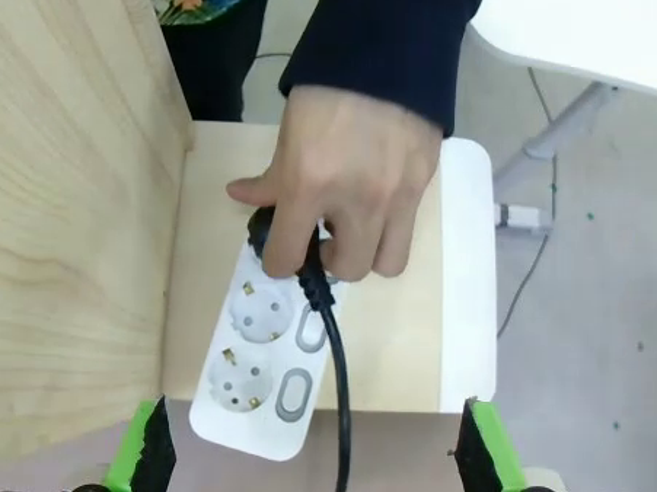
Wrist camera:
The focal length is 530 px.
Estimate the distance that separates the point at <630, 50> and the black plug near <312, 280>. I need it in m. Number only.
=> 0.487
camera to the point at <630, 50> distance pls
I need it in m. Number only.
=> 0.509
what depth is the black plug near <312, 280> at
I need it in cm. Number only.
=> 28.1
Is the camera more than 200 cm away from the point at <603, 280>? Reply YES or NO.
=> NO
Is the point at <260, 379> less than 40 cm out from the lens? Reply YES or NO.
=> YES
